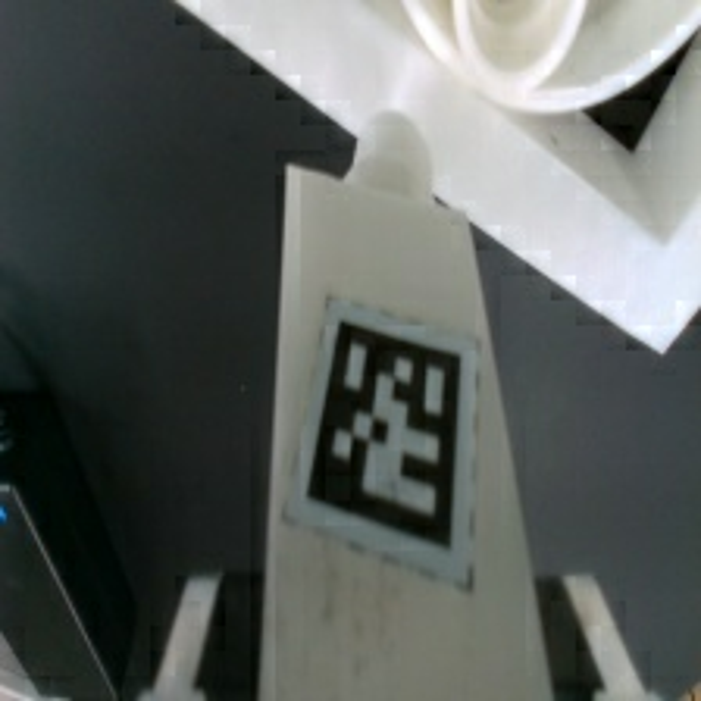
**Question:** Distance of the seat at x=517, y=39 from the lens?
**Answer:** approximately 13.5 cm

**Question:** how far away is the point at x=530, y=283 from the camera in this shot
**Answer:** approximately 19.1 cm

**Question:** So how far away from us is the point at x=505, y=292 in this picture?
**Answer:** approximately 19.4 cm

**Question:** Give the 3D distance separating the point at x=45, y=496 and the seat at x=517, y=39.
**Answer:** approximately 22.5 cm

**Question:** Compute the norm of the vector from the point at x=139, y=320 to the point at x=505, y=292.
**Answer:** approximately 15.2 cm

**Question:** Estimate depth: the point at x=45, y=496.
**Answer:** approximately 22.8 cm

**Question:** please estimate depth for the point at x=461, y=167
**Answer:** approximately 14.2 cm

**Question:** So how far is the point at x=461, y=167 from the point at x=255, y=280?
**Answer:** approximately 9.2 cm

